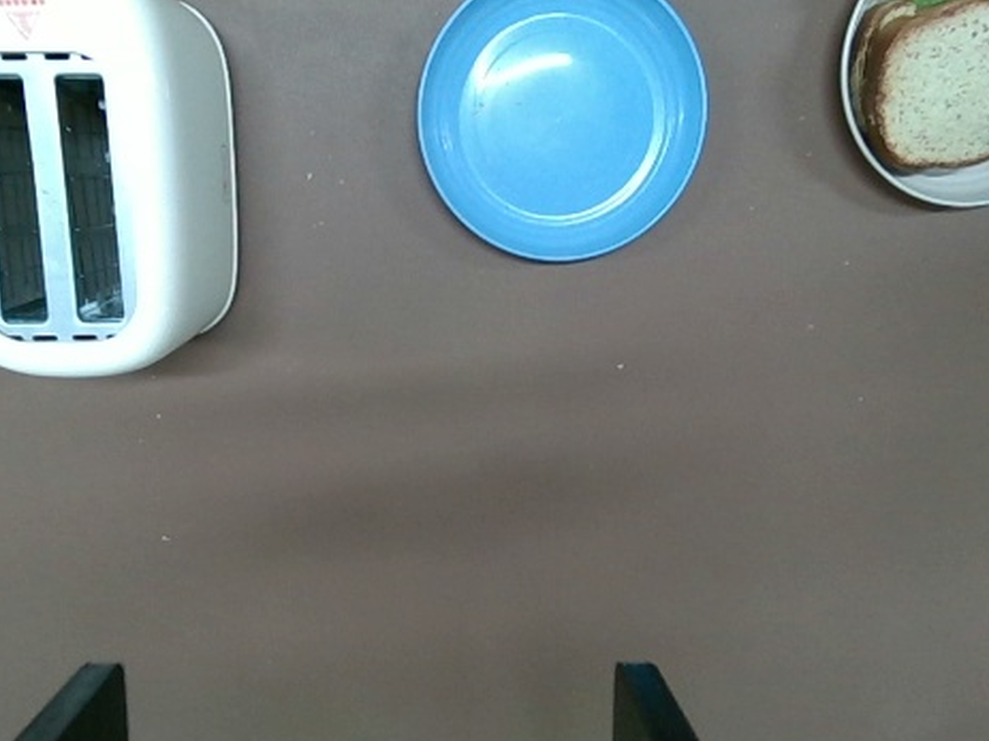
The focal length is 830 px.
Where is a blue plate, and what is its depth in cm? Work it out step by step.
Pixel: (562, 97)
Opposite edges: (419, 109), (705, 109)
Size in the image = 705 − 419 = 286 px
Real size ≈ 19.8 cm
Depth = focal length × real size ÷ size in the image = 830 × 19.8 ÷ 286 = 57.5 cm
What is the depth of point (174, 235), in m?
0.449
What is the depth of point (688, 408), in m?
0.643
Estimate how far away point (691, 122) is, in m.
0.573
